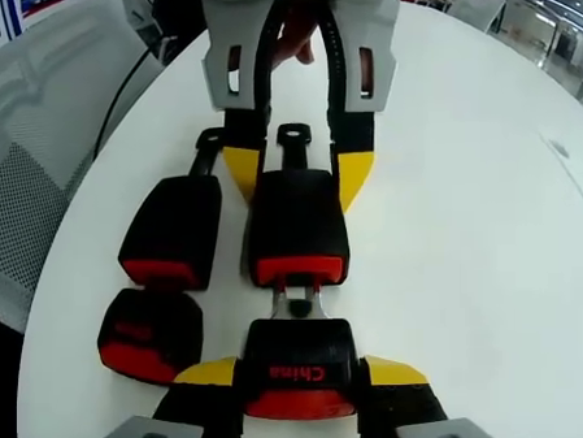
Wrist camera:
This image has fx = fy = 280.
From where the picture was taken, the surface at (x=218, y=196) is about 17.1 cm away.
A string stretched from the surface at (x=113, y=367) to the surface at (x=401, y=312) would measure 15.8 cm.
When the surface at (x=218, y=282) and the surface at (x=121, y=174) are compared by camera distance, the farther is the surface at (x=121, y=174).
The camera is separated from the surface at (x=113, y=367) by 10.0 cm.
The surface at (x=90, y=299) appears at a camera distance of 14.2 cm.
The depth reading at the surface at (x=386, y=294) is 14.8 cm.
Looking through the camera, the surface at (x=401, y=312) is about 14.0 cm away.
